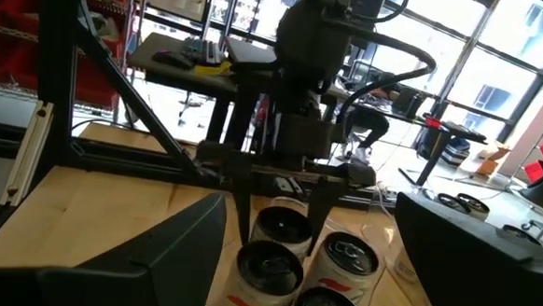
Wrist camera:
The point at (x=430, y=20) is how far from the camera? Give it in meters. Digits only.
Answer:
3.42
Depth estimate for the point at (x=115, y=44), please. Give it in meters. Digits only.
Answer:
2.01
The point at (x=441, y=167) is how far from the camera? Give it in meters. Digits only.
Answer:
4.19
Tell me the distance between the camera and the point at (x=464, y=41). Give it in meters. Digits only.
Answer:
3.59
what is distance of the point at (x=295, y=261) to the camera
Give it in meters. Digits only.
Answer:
0.24
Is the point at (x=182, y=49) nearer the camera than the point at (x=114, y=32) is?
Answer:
Yes
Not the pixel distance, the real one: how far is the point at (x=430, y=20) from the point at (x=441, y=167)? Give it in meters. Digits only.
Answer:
1.99
